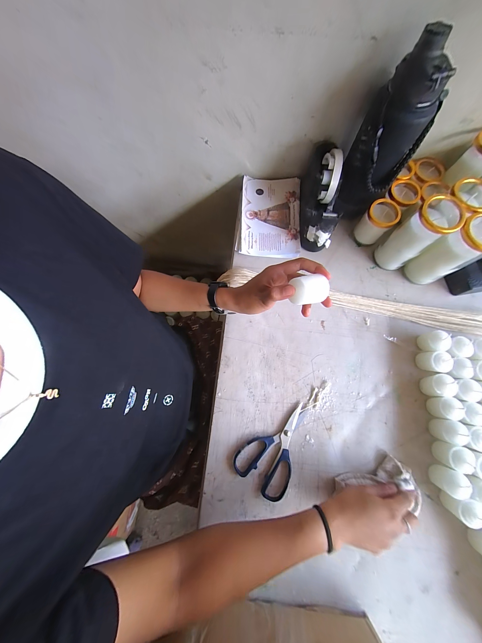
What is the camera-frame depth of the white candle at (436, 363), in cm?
40.5
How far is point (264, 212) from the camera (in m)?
0.498
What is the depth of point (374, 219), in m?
0.432
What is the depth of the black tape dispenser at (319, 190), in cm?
44.9
